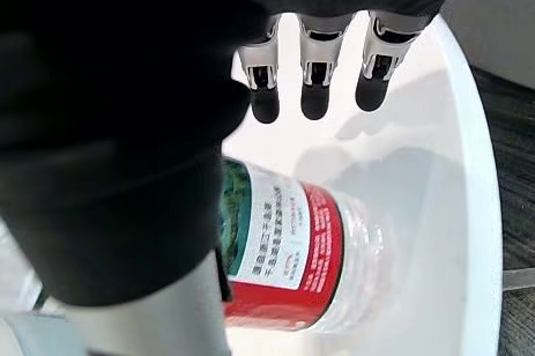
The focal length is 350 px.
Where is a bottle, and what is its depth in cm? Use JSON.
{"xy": [302, 245], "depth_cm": 13.5}
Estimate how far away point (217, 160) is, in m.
0.066
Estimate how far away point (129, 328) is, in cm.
6.5
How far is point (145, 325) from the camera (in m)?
0.066
